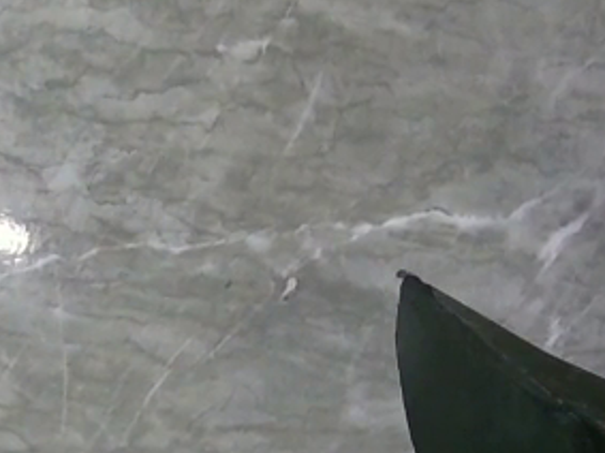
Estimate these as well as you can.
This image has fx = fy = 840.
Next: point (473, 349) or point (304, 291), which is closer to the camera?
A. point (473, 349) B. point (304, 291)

A.

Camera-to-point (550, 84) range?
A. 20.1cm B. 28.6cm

B.

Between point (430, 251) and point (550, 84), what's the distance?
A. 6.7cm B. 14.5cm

A.

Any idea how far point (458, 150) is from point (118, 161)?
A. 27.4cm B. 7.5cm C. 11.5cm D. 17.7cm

C.

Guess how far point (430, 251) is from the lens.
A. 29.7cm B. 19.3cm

A.

